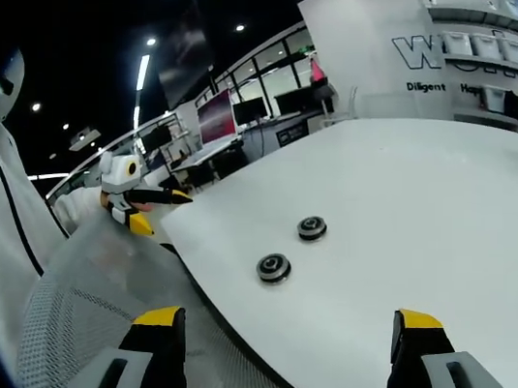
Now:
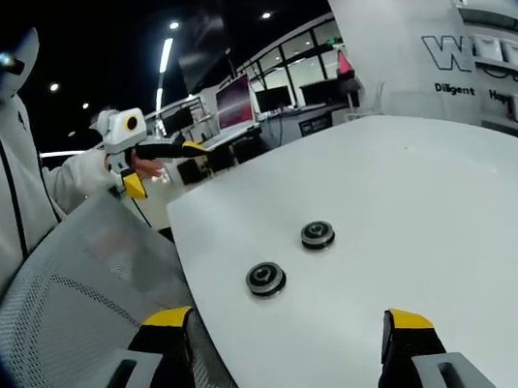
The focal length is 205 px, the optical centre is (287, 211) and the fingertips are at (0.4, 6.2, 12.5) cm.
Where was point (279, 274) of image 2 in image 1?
[285, 262]
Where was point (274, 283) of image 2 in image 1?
[281, 270]
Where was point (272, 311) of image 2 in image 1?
[282, 296]
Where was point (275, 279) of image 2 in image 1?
[282, 266]
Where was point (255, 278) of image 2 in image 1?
[264, 266]
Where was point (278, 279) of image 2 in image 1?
[284, 266]
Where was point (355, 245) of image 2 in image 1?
[347, 236]
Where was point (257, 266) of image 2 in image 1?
[265, 257]
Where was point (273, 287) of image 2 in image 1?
[280, 274]
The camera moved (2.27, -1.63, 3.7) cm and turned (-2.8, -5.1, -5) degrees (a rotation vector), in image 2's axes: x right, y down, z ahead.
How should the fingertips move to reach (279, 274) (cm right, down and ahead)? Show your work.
In image 1: (285, 262)
Lens distortion: small
Without the rotation = (285, 262) rotated by (2.8, 5.1, 5) degrees = (299, 252)
Disparity in y = 252 - 274 = -22 px
Pixels from centre = 252 - 211 = 41 px
Depth = (focal length × move down - pixels from centre × move ahead) / disparity = (205 × (-1.63) - 41 × 3.7) / (-22) = (-334.15 - 151.7) / (-22) = -485.85 / (-22) = 22.1 cm
Right of the camera ≈ -0.9 cm
Down from the camera ≈ 7.0 cm
Offset = (right, down, depth) - fingertips = (-0.9, 7.0, 22.1) - (0.4, 6.2, 12.5) = (-1.3, 0.8, 9.6) cm
If I closed now, would that point be between the fingertips? no
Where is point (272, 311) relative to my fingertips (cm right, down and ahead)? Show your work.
In image 1: (282, 296)
Lens distortion: too large to triangulate
Depth ≈ 19.2 cm
Right of the camera ≈ -1.5 cm
Down from the camera ≈ 10.2 cm
Offset = (right, down, depth) - fingertips = (-1.5, 10.2, 19.2) - (0.4, 6.2, 12.5) = (-1.9, 4.0, 6.7) cm
If I closed now, would that point be between the fingertips? no
